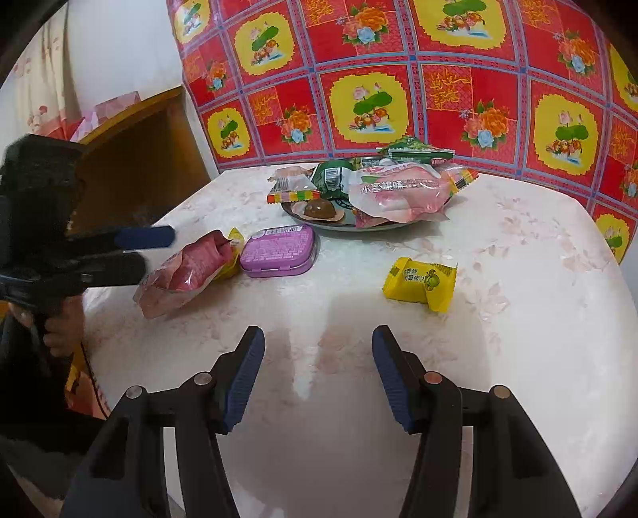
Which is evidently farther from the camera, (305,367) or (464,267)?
(464,267)

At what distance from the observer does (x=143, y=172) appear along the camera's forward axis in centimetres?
57.3

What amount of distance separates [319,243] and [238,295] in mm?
77

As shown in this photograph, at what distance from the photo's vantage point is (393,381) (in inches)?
3.22

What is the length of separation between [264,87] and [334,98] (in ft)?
0.420

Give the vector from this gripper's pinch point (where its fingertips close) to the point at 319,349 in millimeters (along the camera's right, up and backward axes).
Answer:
(-1, -9, -1)

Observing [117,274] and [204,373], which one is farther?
[117,274]

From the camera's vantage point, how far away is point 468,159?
0.267 meters

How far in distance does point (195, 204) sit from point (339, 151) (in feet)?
0.805

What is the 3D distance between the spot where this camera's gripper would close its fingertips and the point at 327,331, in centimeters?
0.9

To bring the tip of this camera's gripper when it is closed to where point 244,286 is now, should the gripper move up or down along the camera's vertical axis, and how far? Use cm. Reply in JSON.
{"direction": "up", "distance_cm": 2.2}

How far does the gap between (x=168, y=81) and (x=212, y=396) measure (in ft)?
2.098

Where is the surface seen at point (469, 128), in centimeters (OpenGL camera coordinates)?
(19.5, 18.0, -23.7)

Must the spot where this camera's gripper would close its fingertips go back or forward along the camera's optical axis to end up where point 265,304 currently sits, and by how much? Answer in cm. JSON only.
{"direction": "forward", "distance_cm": 3.4}

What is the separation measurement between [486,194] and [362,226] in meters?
0.165

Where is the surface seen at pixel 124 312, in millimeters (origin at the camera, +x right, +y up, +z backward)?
(-199, -46, -189)

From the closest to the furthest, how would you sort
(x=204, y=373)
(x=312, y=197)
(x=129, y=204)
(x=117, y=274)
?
(x=204, y=373) < (x=117, y=274) < (x=312, y=197) < (x=129, y=204)

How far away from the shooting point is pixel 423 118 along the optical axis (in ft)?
0.854

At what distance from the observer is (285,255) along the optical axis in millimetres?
172

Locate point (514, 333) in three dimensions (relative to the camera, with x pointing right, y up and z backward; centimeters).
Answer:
(11.1, -3.8, -10.3)

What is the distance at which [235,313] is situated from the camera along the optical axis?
0.532 feet

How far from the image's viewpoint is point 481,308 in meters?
0.123

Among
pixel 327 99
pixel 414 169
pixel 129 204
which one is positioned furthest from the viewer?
pixel 129 204

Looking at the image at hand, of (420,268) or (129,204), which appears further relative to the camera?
(129,204)

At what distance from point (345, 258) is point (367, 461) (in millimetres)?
136

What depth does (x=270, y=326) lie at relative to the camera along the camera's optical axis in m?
0.148

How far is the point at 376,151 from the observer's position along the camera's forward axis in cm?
32.9
